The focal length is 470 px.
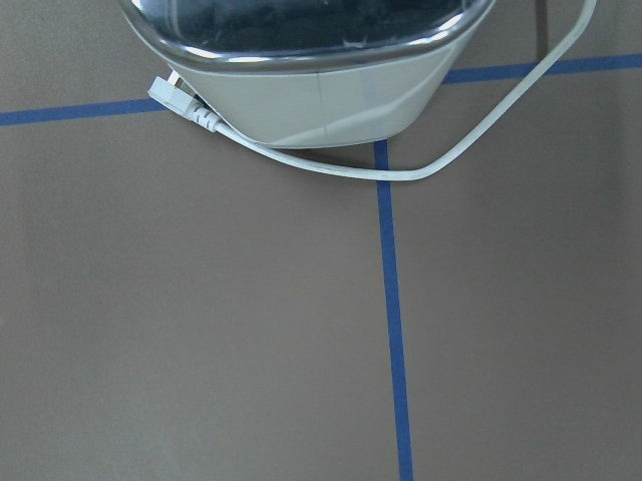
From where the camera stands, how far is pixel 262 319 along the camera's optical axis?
0.349 m

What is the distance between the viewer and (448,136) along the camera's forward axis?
1.118 ft

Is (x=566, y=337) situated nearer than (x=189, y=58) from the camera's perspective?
No

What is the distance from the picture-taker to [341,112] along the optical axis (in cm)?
23.4

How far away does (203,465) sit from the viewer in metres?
0.352

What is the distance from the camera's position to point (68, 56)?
35.2cm

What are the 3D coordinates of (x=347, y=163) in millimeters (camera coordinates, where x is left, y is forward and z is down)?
(-20, 344, -58)

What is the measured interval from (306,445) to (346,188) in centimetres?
19.4

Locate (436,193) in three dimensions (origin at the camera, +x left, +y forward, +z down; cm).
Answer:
(-8.5, 34.3, -3.6)

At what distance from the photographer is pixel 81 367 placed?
0.355 meters

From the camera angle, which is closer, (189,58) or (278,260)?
(189,58)

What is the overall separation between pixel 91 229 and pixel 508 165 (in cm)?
31.5

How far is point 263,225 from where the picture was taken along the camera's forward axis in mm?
348

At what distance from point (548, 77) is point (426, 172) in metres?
0.112

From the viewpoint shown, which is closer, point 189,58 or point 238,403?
point 189,58

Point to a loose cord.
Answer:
[419,173]

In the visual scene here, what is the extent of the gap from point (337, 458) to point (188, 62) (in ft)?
0.965

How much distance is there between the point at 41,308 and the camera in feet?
1.168
